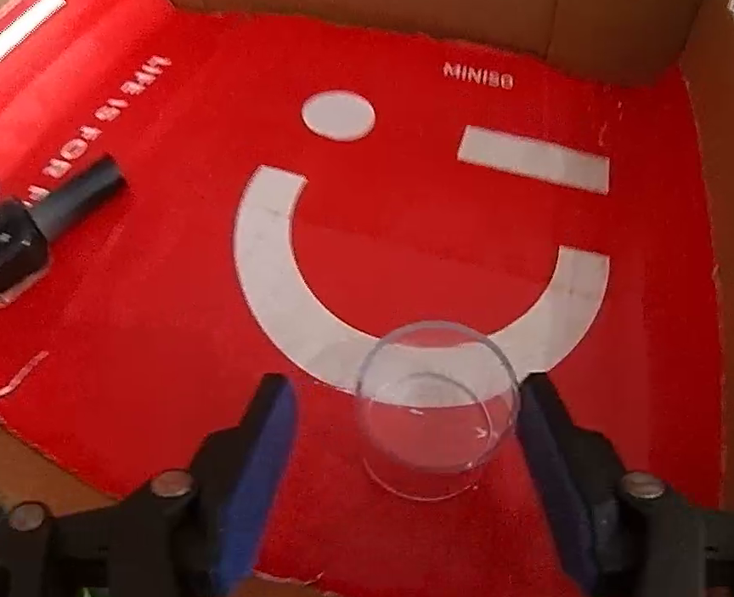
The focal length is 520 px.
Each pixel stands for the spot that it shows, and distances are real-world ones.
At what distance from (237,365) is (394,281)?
2.28 inches

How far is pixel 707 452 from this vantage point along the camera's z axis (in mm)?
112

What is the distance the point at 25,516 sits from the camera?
0.228ft

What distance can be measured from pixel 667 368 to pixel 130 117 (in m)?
0.25

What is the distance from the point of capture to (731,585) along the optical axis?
6.2 centimetres

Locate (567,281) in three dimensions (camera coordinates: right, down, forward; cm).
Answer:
(6.9, -0.5, 17.1)

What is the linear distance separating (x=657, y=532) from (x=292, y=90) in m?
0.23

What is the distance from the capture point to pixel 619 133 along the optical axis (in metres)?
0.21

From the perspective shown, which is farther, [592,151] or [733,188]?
[592,151]

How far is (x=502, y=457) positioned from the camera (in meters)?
0.14

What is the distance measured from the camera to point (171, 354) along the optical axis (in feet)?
0.52

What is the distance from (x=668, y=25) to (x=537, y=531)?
0.22 metres

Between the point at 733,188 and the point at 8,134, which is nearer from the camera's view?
the point at 733,188

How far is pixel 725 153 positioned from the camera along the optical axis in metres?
0.14

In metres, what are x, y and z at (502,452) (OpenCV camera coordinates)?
(0.038, 0.045, 0.141)

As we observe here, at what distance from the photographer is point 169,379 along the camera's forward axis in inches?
6.08

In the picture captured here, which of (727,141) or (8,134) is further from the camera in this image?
(8,134)
